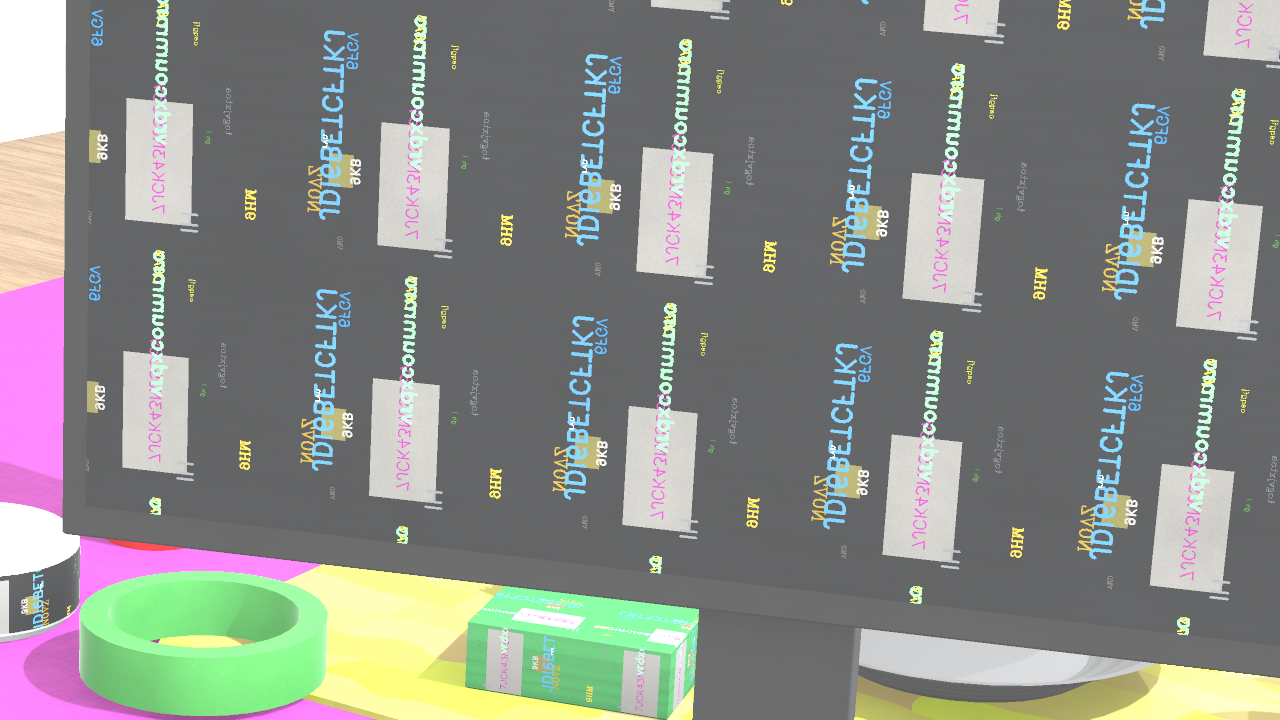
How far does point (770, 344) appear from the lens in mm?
1149

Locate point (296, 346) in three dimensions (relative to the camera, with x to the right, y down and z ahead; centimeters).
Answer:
(-12.0, -0.5, 118.3)

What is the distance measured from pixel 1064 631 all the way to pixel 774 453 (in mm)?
116

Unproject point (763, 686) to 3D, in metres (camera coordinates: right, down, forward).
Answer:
(0.044, 0.115, 1.193)

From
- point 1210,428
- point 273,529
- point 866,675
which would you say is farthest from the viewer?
point 866,675

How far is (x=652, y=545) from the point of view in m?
1.177

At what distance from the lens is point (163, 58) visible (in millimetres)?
1164

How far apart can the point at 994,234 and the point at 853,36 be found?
0.081 m

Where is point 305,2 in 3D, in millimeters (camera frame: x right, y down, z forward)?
(-114, -121, 1149)

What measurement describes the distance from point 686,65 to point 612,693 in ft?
1.008

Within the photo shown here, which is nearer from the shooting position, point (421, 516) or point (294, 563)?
point (421, 516)

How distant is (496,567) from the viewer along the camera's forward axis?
1.191m

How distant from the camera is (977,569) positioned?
3.793 ft

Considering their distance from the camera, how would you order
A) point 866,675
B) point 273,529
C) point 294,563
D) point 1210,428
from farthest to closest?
point 294,563 → point 866,675 → point 273,529 → point 1210,428

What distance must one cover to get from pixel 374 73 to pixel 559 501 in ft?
0.531

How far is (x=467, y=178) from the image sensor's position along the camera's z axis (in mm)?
1155

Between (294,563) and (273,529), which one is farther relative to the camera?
(294,563)

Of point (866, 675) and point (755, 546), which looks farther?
point (866, 675)

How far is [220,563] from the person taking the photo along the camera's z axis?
1483 millimetres

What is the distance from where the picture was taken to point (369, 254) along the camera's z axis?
1169 millimetres

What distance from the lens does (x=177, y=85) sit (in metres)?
1.166

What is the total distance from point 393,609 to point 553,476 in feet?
0.896

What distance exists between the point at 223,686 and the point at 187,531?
11.6 cm
